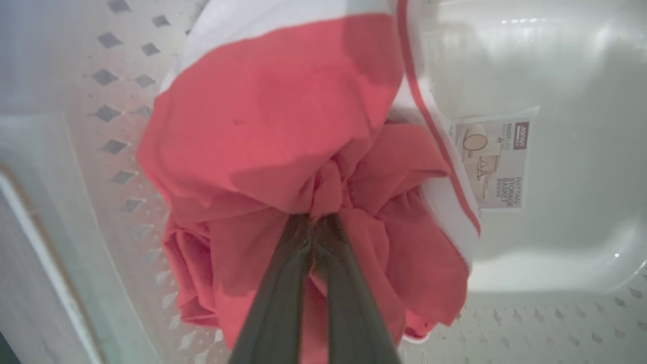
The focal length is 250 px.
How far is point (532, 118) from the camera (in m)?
0.142
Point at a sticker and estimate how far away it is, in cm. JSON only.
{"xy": [498, 161], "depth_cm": 15.3}
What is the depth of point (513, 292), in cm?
16.8
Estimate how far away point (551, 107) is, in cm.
13.7
